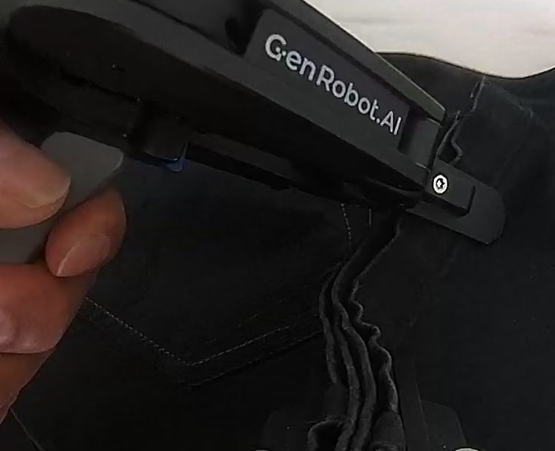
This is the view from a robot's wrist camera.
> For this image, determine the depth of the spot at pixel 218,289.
around 18.7 cm
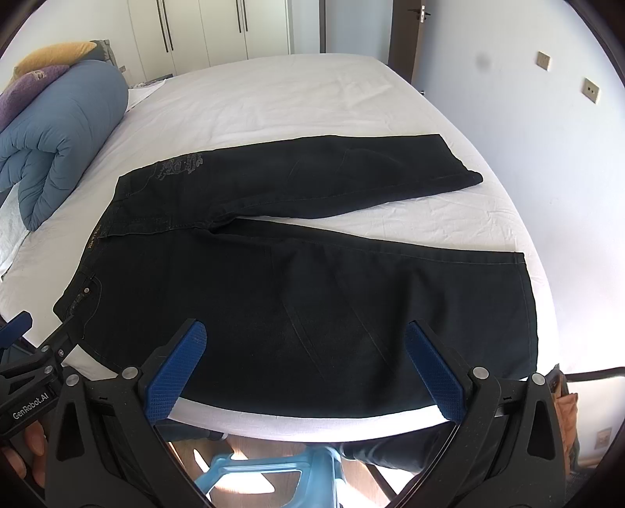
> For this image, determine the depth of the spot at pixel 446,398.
around 7.8 cm
